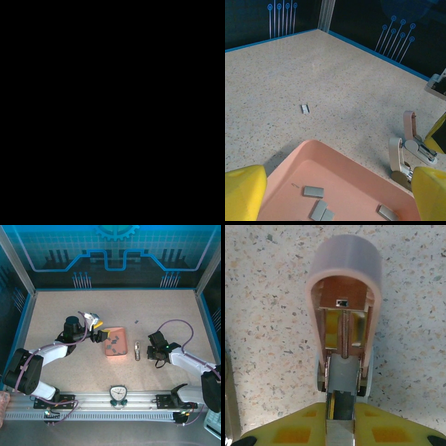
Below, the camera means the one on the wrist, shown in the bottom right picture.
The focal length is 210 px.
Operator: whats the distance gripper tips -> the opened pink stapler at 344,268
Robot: About 2.6 inches
